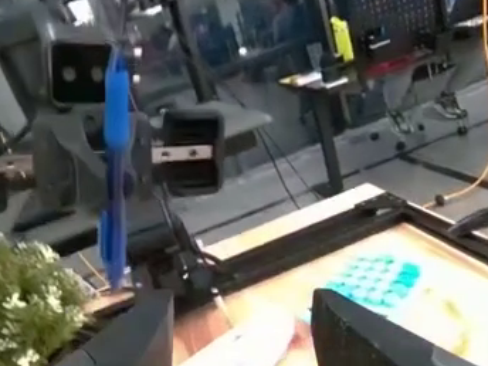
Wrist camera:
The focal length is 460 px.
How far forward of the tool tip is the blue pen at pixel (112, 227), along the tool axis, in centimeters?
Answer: Around 14.2 centimeters
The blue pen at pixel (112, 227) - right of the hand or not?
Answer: No
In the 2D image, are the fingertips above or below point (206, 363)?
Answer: Above
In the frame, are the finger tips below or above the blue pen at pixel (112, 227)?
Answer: Below
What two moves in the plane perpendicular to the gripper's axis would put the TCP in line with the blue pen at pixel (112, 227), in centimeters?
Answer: 6.2 centimeters left and 3.4 centimeters down
